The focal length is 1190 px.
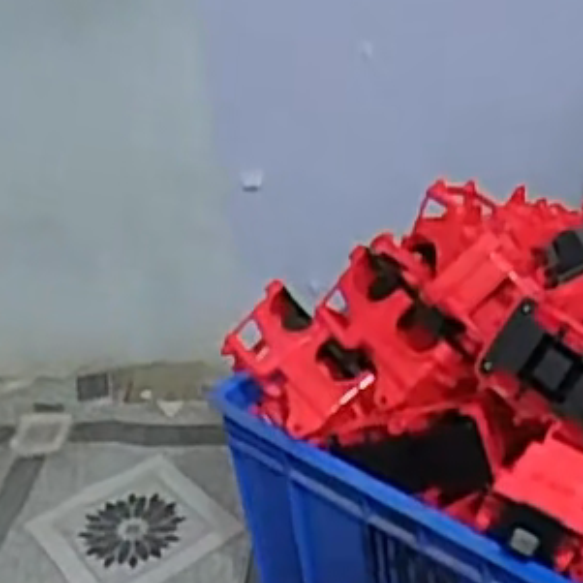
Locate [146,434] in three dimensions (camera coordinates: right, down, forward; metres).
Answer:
(-0.204, 0.202, 1.709)

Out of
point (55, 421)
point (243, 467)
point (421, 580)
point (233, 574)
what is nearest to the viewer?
point (421, 580)

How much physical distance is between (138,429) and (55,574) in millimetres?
296

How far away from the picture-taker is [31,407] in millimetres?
1734

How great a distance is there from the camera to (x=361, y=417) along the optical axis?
42.57 inches

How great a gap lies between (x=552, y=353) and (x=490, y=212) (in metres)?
0.376

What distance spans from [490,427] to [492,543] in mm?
130

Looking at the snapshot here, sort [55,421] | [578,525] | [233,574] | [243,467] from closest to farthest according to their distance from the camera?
[578,525] → [243,467] → [233,574] → [55,421]

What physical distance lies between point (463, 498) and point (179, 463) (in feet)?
2.154

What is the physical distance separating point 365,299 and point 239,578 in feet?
1.681

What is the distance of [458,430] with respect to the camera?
3.503ft

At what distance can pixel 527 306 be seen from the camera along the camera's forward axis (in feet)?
3.143

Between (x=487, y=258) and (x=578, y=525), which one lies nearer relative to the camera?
(x=578, y=525)

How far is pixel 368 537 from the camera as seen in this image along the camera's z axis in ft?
3.528

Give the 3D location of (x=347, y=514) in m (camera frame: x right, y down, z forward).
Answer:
(0.051, 0.202, 1.087)

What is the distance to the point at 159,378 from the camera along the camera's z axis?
1.801m

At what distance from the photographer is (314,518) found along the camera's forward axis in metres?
1.141

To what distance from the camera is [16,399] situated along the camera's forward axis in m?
1.743

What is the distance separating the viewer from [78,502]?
1579mm

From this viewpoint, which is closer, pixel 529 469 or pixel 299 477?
pixel 529 469

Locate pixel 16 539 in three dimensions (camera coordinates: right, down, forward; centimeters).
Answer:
(-34.2, 30.9, 152.3)

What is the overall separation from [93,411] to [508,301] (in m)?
0.861

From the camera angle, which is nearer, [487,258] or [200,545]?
[487,258]
